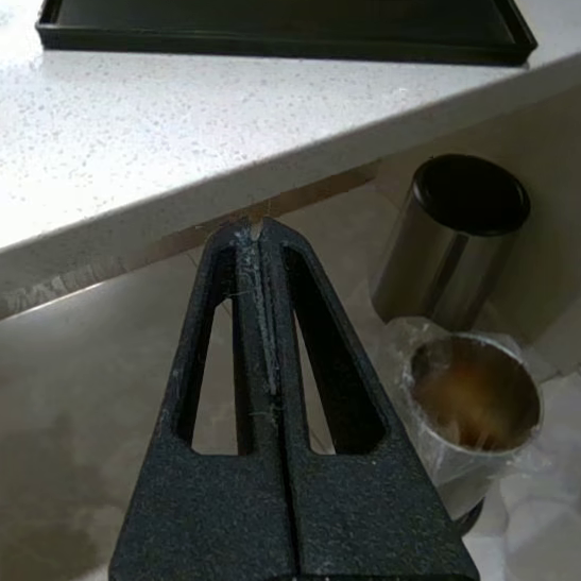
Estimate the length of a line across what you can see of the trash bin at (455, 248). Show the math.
Physical span: about 19.8 cm
Edge pixels: (395, 225), (502, 266)
Span in the image = sqrt((502 - 395)^2 + (266 - 225)^2) = 115 px
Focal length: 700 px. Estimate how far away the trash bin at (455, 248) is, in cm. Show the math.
Depth = focal length * physical span / span in the image = 700 * 19.8 / 115 = 120.5 cm
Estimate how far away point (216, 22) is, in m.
0.52
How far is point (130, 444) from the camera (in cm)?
122.2
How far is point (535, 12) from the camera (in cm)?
56.6
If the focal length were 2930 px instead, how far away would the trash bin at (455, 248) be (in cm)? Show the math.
Depth = focal length * physical span / span in the image = 2930 * 19.8 / 115 = 504.5 cm
